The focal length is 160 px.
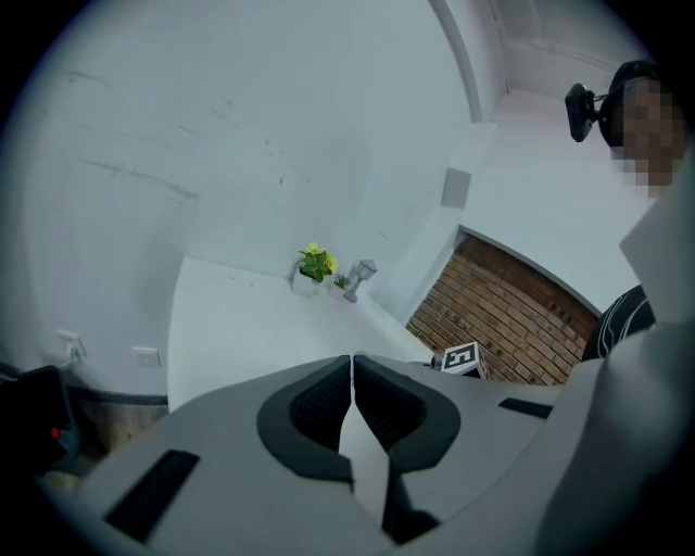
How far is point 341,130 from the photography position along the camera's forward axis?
35.5cm

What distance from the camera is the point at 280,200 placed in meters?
0.376

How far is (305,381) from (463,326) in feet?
3.637

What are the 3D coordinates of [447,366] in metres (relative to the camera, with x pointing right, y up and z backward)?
(0.155, -0.142, -0.216)

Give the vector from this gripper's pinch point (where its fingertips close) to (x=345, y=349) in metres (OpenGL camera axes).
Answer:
(-0.015, -0.121, -0.264)

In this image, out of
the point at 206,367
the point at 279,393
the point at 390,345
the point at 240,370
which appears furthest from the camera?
the point at 390,345

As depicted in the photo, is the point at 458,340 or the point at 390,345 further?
the point at 458,340

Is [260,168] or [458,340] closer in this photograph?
[260,168]

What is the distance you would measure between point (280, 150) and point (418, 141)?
0.558m

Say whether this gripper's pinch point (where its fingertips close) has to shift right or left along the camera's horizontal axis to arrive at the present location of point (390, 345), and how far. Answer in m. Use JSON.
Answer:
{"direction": "right", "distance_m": 0.128}

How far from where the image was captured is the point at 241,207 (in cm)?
32.6

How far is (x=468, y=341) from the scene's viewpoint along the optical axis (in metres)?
0.826

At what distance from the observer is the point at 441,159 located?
2.201 ft

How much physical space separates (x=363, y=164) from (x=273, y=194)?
0.964ft

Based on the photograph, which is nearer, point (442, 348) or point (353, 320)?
point (353, 320)

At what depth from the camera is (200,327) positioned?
19.5 centimetres

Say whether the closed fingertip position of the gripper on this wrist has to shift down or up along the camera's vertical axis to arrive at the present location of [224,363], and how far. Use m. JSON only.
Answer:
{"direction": "down", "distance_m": 0.067}

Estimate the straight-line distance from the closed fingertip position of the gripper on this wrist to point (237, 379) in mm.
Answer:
188

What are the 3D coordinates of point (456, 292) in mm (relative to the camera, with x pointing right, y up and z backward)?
(685, -103, -932)

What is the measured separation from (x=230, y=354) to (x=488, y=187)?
4.348ft

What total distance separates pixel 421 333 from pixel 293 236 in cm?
99.3

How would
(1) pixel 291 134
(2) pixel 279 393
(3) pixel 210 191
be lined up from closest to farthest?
(2) pixel 279 393, (3) pixel 210 191, (1) pixel 291 134

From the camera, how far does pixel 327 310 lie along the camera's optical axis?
495 millimetres

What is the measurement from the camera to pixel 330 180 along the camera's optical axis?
0.428 m

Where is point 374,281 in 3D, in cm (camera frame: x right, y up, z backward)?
(13.4, -2.8, -86.0)

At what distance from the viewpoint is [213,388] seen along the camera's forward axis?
0.141 metres

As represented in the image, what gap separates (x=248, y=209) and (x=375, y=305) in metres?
0.673
